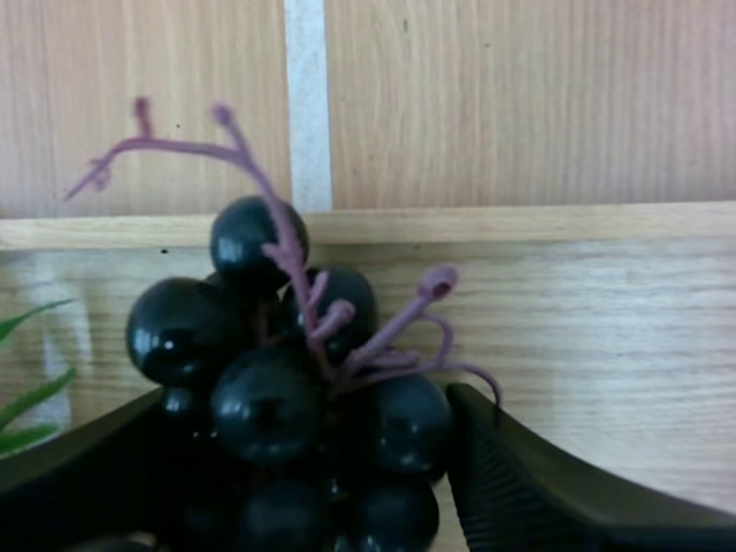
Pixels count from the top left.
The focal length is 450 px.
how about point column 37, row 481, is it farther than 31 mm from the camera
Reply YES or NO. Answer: YES.
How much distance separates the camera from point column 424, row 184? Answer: 12.7 cm.
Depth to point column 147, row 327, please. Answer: 8.1 cm.
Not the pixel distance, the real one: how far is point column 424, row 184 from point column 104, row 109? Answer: 10.2 cm.
